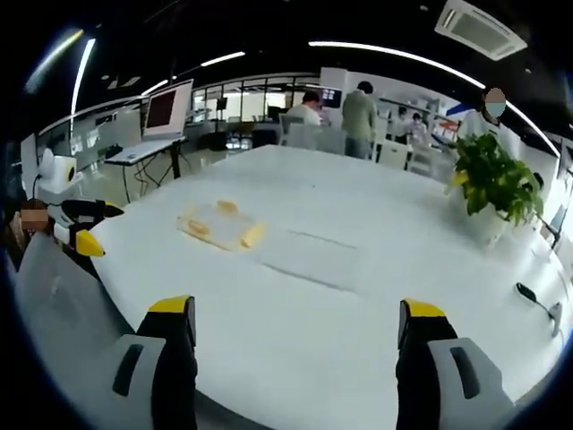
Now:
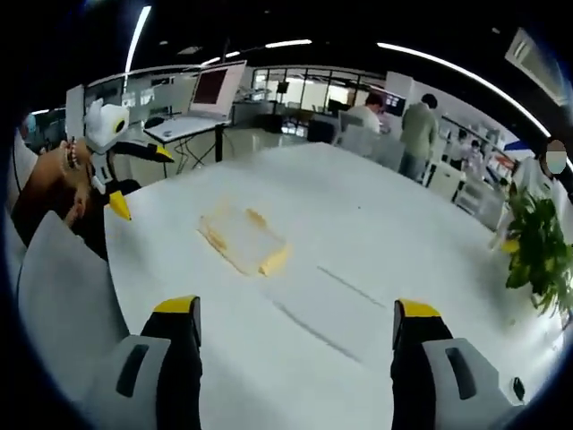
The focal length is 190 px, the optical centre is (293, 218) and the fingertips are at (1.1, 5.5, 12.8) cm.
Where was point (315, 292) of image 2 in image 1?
[294, 249]
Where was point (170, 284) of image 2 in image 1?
[162, 274]
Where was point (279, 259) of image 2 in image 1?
[256, 232]
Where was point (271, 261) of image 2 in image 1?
[249, 234]
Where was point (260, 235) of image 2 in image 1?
[234, 220]
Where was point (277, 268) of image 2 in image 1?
[256, 239]
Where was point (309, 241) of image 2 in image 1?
[277, 216]
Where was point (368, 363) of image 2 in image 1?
[358, 291]
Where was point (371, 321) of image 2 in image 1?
[349, 259]
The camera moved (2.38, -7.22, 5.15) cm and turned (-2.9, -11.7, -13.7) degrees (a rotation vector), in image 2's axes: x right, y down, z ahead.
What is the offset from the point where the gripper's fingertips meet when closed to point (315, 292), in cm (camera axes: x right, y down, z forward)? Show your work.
Match in image 1: (294, 249)
Lens distortion: too large to triangulate
Depth ≈ 28.7 cm
Right of the camera ≈ 3.5 cm
Down from the camera ≈ 11.9 cm
Offset = (right, down, depth) − fingertips = (3.5, 11.9, 28.7) − (1.1, 5.5, 12.8) = (2.4, 6.4, 15.9) cm
Between the fingers? no
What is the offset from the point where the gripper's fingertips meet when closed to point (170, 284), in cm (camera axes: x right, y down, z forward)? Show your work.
Match in image 1: (162, 274)
Lens distortion: too large to triangulate
Depth ≈ 24.4 cm
Right of the camera ≈ -19.7 cm
Down from the camera ≈ 10.6 cm
Offset = (right, down, depth) − fingertips = (-19.7, 10.6, 24.4) − (1.1, 5.5, 12.8) = (-20.8, 5.1, 11.6) cm
Between the fingers? no
